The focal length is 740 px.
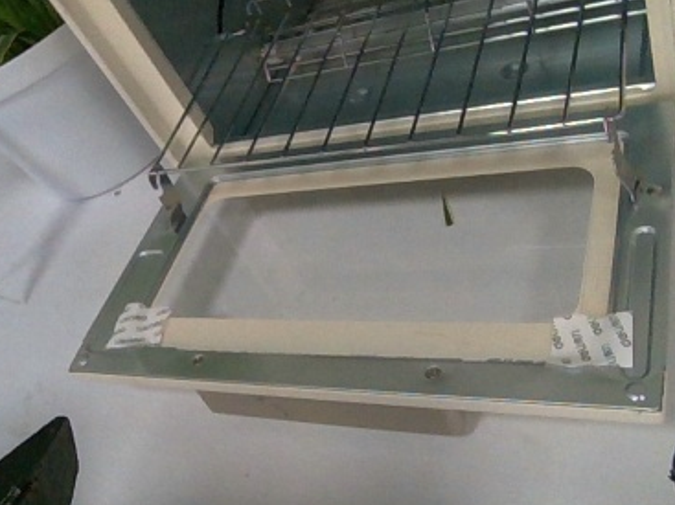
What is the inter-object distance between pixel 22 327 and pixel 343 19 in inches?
11.77

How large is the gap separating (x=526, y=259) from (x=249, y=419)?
0.508 feet

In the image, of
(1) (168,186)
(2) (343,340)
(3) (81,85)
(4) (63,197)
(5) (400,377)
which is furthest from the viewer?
(4) (63,197)

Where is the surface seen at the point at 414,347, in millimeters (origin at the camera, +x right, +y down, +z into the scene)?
(31, 39, 301)

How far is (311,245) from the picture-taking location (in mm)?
420

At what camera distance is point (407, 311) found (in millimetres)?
363

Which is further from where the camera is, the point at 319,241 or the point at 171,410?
the point at 319,241

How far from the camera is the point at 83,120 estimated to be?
498 millimetres

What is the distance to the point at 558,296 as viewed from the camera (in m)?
0.34

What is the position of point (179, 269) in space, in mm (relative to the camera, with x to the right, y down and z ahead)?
(-88, 9, 401)

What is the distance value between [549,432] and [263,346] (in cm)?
12.8

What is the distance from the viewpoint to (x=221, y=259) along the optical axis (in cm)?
44.2

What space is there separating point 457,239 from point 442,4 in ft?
0.56

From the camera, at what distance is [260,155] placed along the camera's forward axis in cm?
43.1

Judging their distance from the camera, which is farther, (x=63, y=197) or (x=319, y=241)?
(x=63, y=197)

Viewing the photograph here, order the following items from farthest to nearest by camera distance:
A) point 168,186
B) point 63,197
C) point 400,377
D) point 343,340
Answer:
point 63,197 > point 168,186 > point 343,340 > point 400,377

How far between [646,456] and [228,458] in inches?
7.12

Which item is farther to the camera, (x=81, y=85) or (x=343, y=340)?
(x=81, y=85)

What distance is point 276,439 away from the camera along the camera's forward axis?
34.1cm

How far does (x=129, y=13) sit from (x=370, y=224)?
174 mm

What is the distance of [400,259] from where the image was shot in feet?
1.27

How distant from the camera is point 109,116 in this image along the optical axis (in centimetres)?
50.4

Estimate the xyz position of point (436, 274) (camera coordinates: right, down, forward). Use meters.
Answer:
(0.049, 0.011, 0.371)
